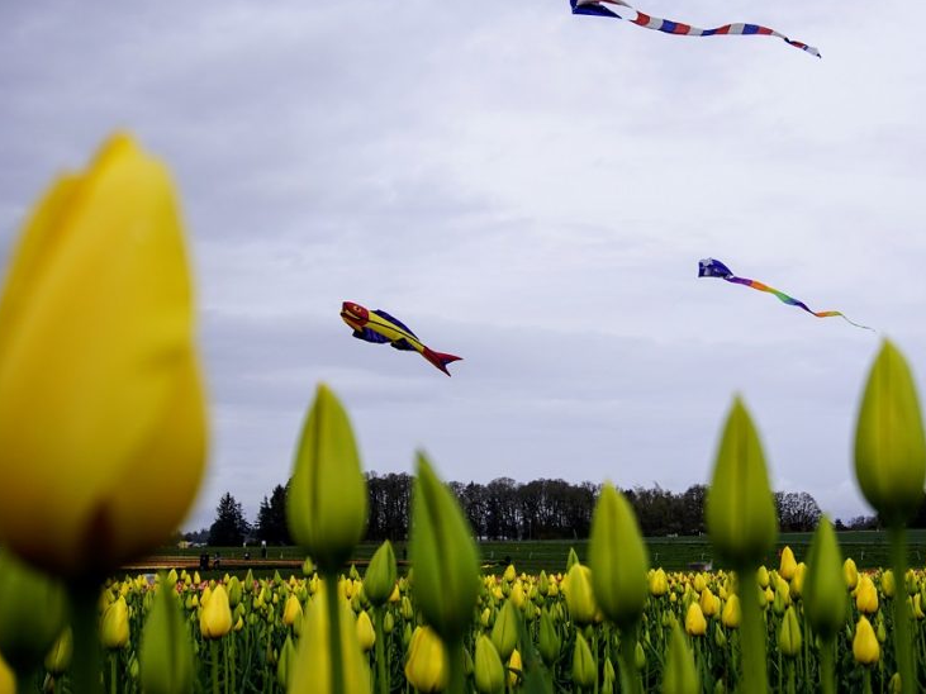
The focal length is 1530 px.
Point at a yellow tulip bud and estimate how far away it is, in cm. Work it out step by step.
Pixel: (89, 378)
Endpoints: (62, 576), (124, 137)
Apparent size = √((124 - 62)² + (576 - 137)²) = 443 px
True size ≈ 7.7 cm
Distance from the camera = focal length × true size / apparent size = 1530 × 7.7 / 443 = 26.6 cm
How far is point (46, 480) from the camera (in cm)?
26.2
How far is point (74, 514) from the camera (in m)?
0.264
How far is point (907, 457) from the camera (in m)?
0.386
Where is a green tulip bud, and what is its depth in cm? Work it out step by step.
Pixel: (442, 557)
Endpoints: (421, 455), (450, 661)
Apparent size = √((450 - 421)² + (661 - 455)²) = 208 px
True size ≈ 4.9 cm
Distance from the camera = focal length × true size / apparent size = 1530 × 4.9 / 208 = 36.0 cm
